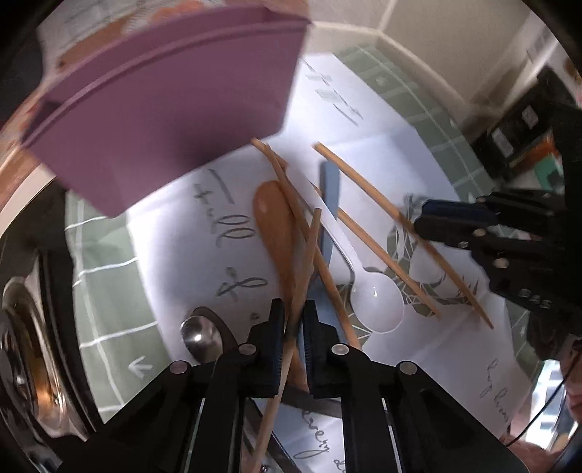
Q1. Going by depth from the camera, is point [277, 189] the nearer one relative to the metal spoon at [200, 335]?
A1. No

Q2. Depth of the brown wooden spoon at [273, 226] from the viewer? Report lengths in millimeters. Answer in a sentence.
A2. The estimated depth of the brown wooden spoon at [273, 226] from the camera is 147mm.

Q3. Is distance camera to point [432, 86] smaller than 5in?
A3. No

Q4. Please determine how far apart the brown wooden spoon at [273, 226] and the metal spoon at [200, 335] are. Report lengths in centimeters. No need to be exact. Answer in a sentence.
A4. A straight line from the brown wooden spoon at [273, 226] to the metal spoon at [200, 335] would be 8cm long.

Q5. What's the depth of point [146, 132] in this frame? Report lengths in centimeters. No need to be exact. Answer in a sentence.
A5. Point [146, 132] is at a depth of 10cm.

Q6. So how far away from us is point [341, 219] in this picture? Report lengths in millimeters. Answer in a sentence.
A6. In this image, the depth of point [341, 219] is roughly 162mm.

